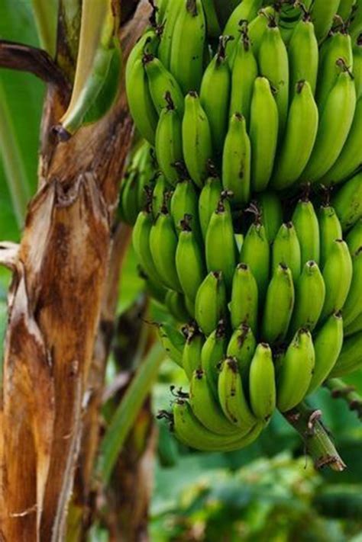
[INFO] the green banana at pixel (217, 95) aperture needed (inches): 1.5
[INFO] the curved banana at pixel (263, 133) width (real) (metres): 0.036
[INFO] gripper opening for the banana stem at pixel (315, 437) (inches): 1.3
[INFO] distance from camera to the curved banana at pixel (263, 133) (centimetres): 174.9
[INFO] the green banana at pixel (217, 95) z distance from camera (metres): 1.769
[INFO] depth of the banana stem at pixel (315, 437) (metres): 1.754
